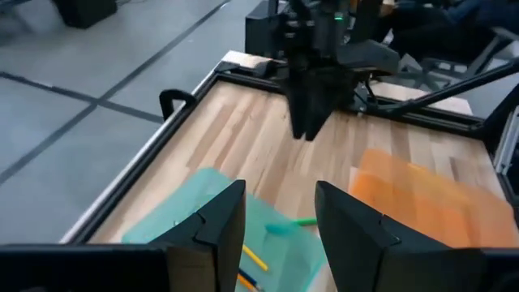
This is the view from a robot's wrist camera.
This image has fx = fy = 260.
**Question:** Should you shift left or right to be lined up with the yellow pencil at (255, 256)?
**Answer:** Left

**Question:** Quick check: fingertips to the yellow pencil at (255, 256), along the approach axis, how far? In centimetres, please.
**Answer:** 24.6 cm

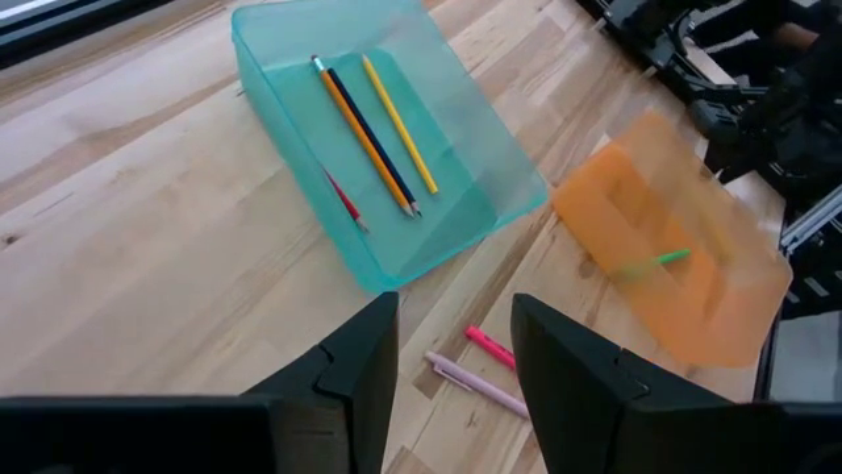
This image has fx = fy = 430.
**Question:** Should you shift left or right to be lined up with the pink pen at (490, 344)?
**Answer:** Right

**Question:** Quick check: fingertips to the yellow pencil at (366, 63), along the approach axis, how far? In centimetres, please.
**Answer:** 38.6 cm

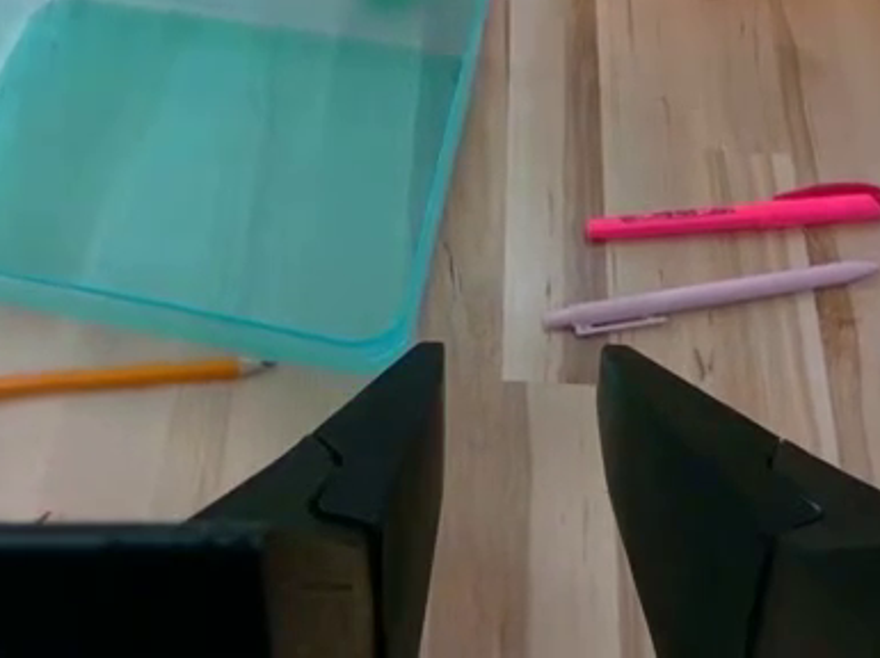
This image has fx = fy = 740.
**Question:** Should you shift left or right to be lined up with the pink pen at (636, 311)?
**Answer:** Right

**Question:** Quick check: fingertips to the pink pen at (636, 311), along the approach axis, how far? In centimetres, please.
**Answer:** 18.6 cm

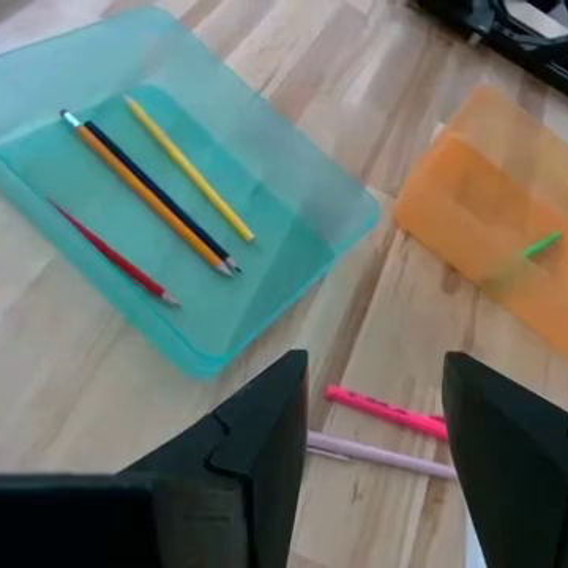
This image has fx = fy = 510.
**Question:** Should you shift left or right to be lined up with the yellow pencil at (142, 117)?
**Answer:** Left

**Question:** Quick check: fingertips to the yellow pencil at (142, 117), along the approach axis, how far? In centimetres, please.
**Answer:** 35.7 cm

